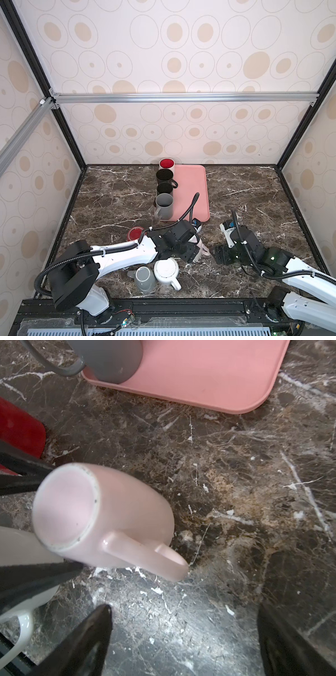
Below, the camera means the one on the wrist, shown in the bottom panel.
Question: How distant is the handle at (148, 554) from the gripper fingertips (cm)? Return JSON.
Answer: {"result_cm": 4.5}

